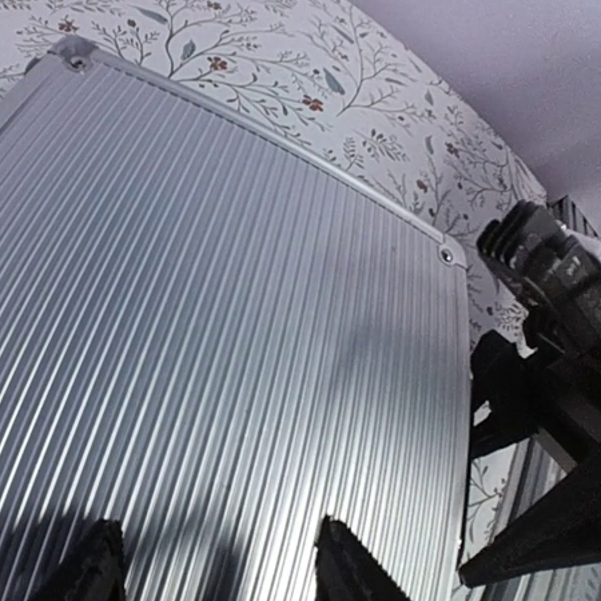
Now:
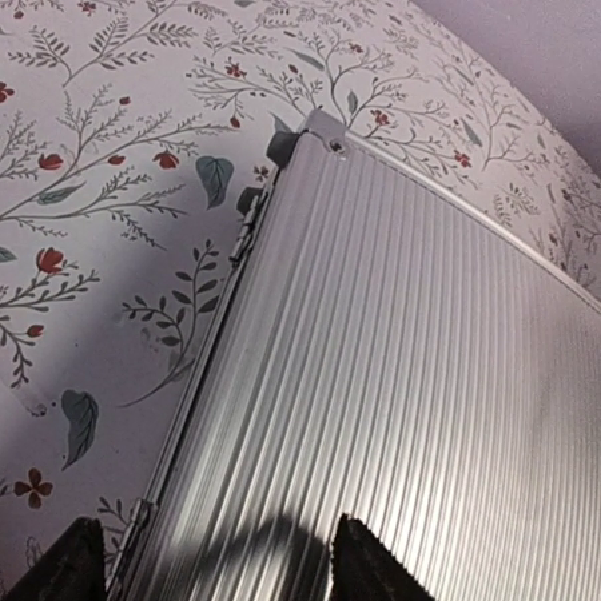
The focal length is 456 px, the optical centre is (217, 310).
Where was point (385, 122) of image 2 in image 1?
[222, 67]
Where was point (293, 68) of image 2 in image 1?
[131, 22]
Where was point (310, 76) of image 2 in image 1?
[147, 29]
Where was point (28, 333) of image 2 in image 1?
out of view
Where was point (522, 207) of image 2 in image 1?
[384, 152]
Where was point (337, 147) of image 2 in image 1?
[78, 64]
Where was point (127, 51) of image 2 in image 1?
out of view
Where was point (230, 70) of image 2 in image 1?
[62, 26]
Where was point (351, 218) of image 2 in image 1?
[56, 116]
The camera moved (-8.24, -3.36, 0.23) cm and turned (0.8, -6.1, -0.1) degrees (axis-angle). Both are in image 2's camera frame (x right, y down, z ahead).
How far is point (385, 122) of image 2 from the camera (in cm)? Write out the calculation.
Match in image 1: (222, 67)
Lens distortion: too large to triangulate
Depth ≈ 28.2 cm
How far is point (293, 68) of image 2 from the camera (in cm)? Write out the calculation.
Match in image 1: (131, 22)
Lens distortion: too large to triangulate
Depth ≈ 27.8 cm
